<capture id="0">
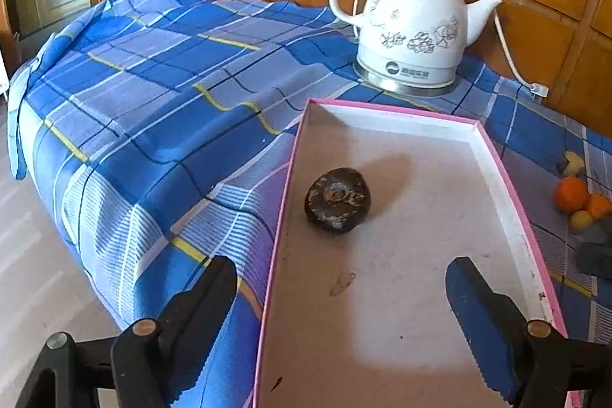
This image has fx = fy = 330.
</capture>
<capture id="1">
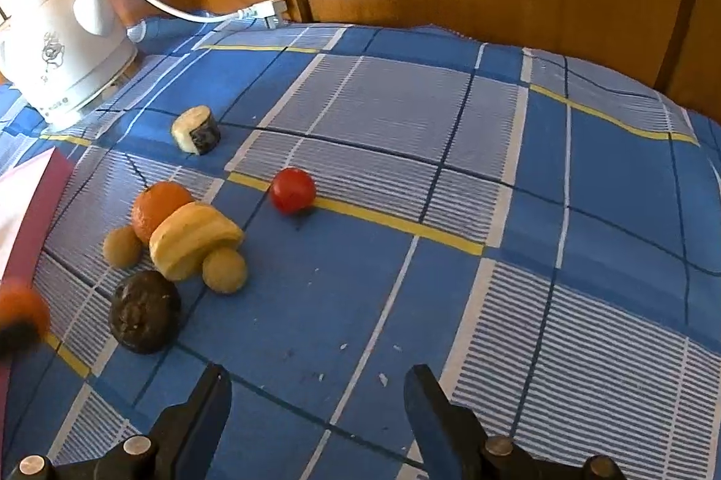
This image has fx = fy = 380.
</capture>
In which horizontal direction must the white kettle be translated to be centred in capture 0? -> left
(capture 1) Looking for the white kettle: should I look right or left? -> left
